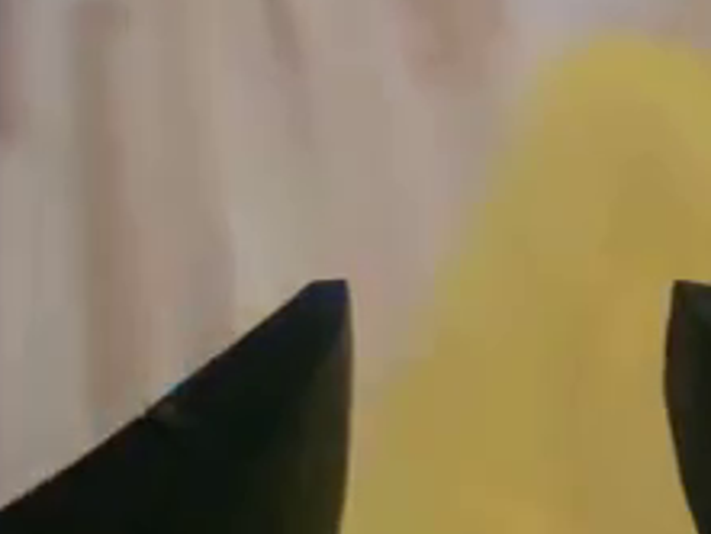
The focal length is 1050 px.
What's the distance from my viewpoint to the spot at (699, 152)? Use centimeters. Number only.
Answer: 30.2
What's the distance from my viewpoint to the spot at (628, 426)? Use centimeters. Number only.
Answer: 29.3
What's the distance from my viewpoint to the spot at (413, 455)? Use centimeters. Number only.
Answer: 33.1
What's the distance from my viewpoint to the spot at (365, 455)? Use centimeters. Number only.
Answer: 34.1
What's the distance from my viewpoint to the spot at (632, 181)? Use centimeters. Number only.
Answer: 31.3
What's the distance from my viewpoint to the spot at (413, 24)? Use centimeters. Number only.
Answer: 38.2
